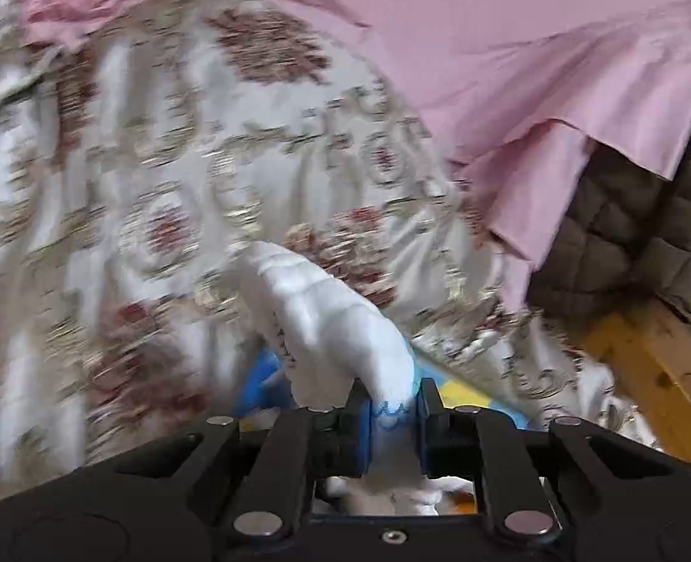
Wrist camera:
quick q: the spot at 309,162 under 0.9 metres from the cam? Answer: yes
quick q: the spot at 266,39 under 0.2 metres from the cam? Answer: no
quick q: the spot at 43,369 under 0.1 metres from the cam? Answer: no
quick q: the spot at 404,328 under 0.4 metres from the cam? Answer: no
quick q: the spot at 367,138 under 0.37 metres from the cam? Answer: no
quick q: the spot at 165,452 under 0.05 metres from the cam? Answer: no
